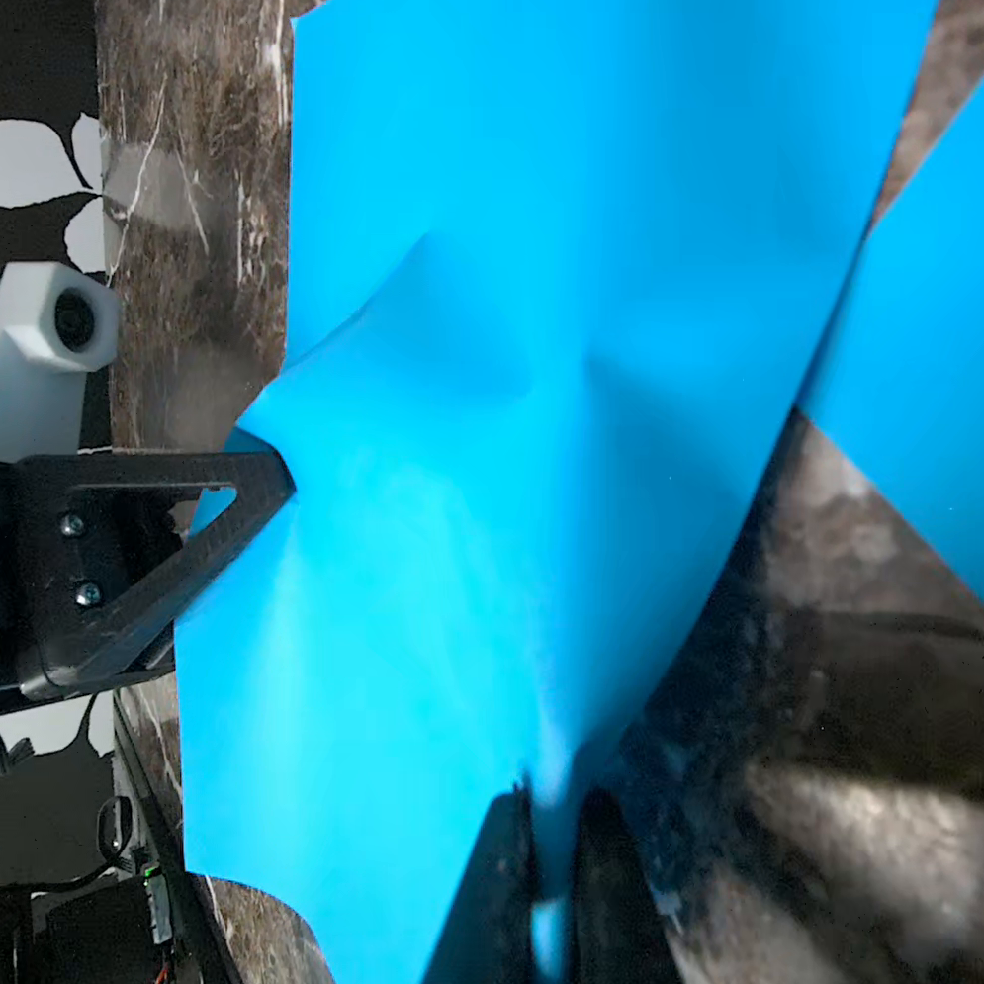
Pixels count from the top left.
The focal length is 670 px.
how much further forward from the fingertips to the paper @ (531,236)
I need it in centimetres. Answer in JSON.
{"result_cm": 5.3}

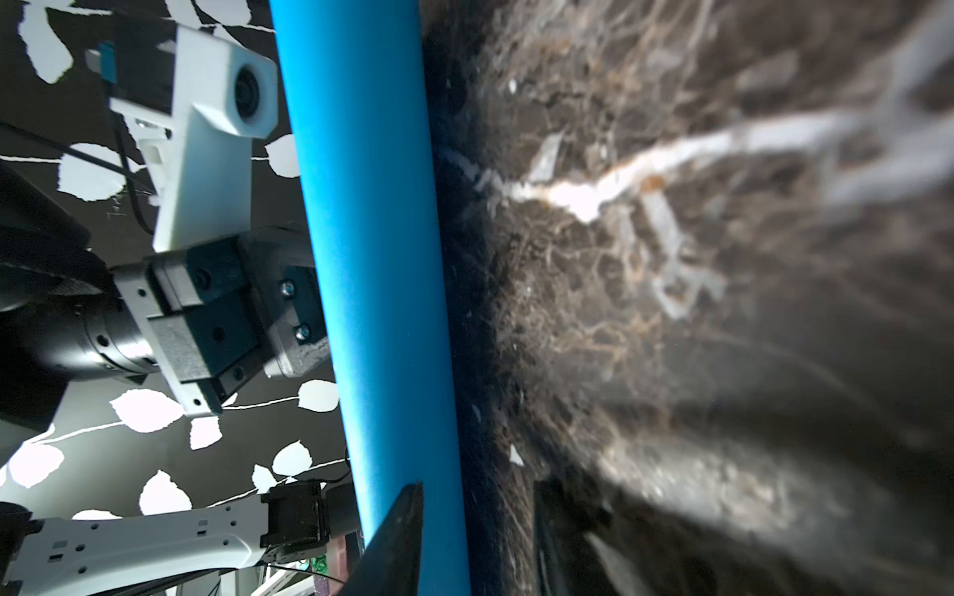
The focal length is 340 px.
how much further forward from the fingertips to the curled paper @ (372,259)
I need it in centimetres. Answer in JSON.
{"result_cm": 2.6}

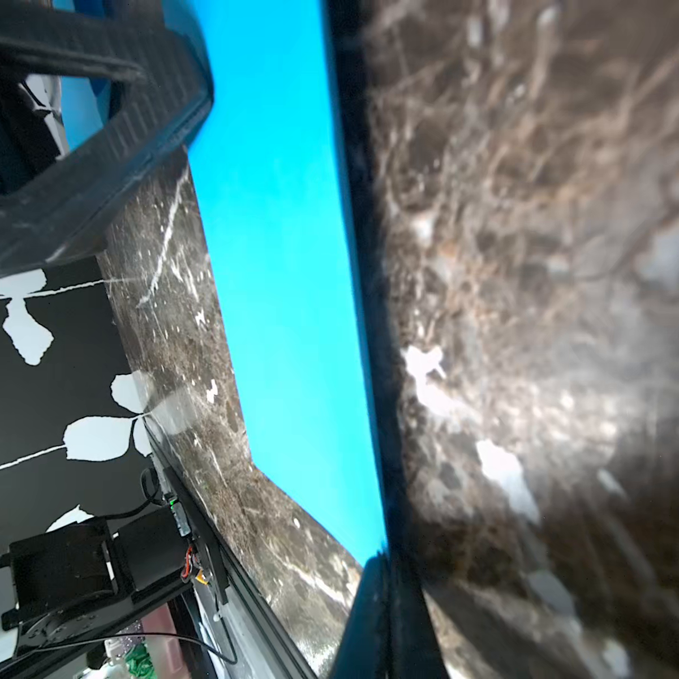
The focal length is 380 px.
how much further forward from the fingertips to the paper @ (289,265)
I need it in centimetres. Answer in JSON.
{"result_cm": 2.9}

